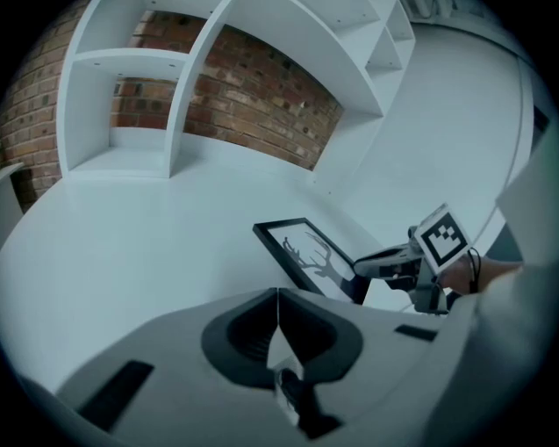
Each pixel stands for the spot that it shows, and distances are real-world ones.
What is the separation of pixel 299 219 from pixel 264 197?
11.6 centimetres

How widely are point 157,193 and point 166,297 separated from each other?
198 mm

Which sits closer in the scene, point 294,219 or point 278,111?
point 294,219

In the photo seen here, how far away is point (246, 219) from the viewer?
246 mm

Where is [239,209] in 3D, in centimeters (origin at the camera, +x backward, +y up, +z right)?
(-26.0, 2.8, -8.2)

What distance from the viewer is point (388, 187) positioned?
477 millimetres

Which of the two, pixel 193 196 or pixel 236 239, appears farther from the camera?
pixel 193 196

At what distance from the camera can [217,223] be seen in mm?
205

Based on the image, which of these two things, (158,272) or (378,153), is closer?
(158,272)

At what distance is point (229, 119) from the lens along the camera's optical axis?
452 millimetres

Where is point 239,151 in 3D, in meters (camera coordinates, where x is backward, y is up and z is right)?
(-0.491, 0.295, -0.165)

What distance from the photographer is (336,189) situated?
2.165 feet

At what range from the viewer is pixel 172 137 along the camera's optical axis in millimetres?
196

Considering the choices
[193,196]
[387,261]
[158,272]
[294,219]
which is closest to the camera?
[158,272]

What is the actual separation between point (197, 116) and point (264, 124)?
0.297 m

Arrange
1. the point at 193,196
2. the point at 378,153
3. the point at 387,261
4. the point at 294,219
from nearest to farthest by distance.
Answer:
the point at 387,261 < the point at 193,196 < the point at 294,219 < the point at 378,153

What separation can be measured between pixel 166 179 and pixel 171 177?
0.016m

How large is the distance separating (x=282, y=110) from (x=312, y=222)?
1.867 ft

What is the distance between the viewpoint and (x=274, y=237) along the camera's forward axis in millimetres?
222

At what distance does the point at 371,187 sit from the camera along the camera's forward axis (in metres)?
0.531

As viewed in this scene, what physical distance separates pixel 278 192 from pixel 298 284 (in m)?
0.324

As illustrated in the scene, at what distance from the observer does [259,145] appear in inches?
23.35

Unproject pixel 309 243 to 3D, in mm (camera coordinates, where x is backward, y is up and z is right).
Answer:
(-250, -39, 57)
